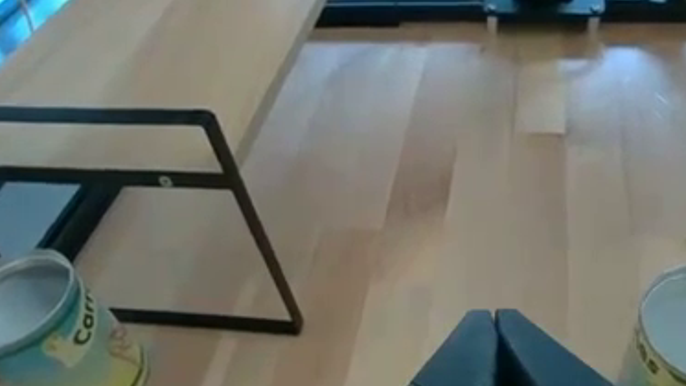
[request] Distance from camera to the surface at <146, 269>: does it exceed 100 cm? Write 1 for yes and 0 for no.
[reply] 0
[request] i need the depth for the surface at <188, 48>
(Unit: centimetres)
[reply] 40.9 cm
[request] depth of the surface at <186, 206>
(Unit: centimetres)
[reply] 52.4 cm
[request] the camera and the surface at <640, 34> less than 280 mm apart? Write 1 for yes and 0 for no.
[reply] 0
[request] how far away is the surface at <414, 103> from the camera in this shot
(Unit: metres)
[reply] 0.570 m
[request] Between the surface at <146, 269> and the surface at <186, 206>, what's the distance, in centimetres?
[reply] 6.7 cm
